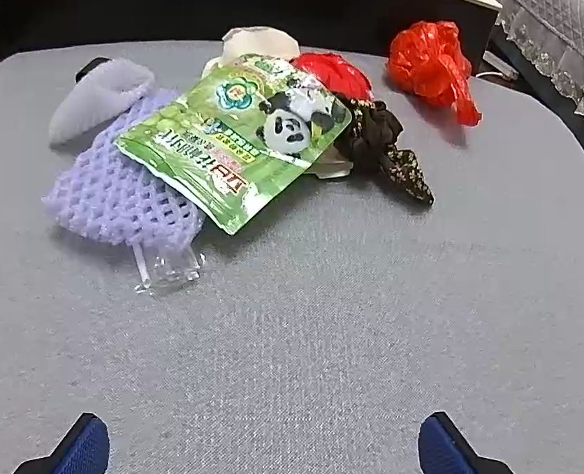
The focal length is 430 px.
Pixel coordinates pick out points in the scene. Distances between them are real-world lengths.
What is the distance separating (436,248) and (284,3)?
0.296 metres

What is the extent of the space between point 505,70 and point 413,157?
1.225m

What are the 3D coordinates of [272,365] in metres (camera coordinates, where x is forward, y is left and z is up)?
(0.206, 0.009, -0.063)

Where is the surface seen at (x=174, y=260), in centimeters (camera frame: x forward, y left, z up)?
(21.7, 6.0, -1.2)

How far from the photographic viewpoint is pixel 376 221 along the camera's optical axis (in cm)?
27.9

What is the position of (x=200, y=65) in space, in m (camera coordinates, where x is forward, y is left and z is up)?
(0.389, 0.085, 0.169)

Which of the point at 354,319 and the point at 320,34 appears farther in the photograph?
the point at 320,34

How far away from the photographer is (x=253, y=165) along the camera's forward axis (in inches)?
9.98

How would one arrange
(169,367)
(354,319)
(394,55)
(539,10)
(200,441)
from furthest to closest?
(539,10) > (394,55) > (354,319) > (169,367) > (200,441)

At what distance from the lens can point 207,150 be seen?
0.251 m

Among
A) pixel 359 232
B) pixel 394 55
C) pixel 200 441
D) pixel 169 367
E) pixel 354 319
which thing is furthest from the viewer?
pixel 394 55

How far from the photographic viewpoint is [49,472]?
7.1 cm

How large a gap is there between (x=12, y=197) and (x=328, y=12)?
0.344 metres

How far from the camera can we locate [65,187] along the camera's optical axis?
0.759 ft

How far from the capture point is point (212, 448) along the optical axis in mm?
176

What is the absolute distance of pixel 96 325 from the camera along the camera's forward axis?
20.8 centimetres

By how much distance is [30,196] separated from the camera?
264 millimetres

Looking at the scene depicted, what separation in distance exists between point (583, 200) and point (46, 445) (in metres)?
0.455

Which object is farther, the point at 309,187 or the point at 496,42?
the point at 496,42

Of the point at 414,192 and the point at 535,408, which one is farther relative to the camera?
the point at 414,192

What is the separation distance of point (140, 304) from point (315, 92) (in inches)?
6.62

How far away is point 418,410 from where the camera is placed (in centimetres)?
19.8

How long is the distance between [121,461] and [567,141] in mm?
507
